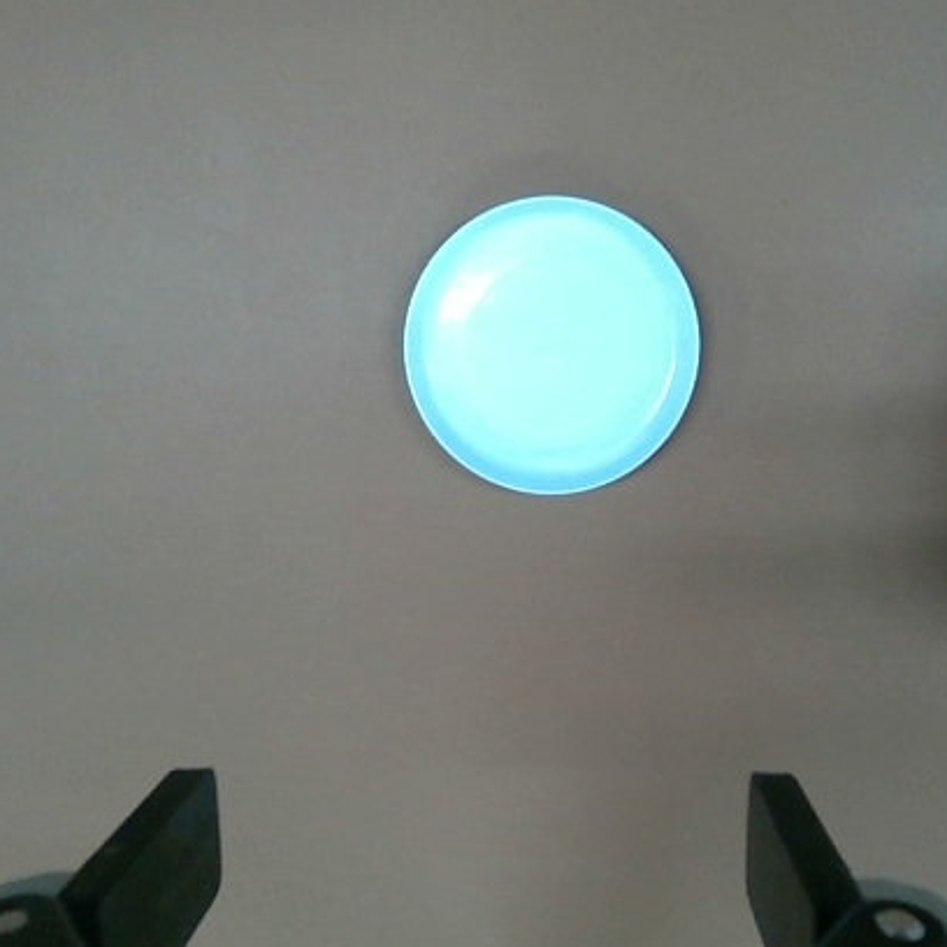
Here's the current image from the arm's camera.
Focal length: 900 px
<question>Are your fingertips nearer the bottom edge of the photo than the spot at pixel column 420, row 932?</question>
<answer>no</answer>
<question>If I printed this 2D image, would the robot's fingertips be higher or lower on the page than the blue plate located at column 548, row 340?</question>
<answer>lower</answer>
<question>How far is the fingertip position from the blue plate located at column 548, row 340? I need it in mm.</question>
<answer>439</answer>
